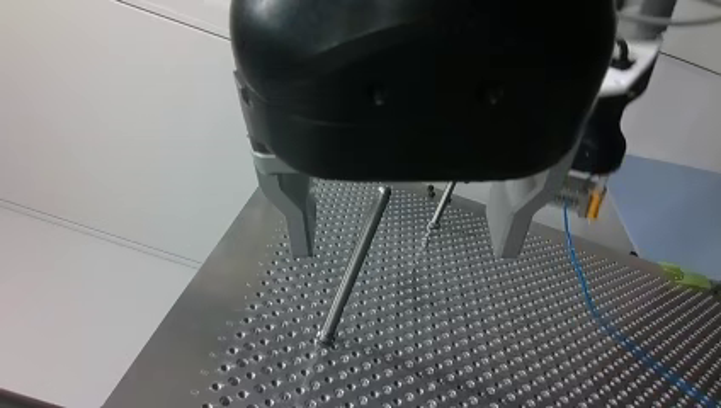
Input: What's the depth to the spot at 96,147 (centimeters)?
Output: 140.9 cm, roughly.
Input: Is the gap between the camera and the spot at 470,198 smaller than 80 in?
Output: Yes.
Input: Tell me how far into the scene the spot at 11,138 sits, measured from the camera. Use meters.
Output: 1.420 m.
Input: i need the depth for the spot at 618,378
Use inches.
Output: Roughly 22.4 in from the viewpoint.
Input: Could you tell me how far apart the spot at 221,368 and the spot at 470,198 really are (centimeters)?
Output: 106.6 cm
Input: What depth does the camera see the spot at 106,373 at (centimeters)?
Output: 116.1 cm from the camera.
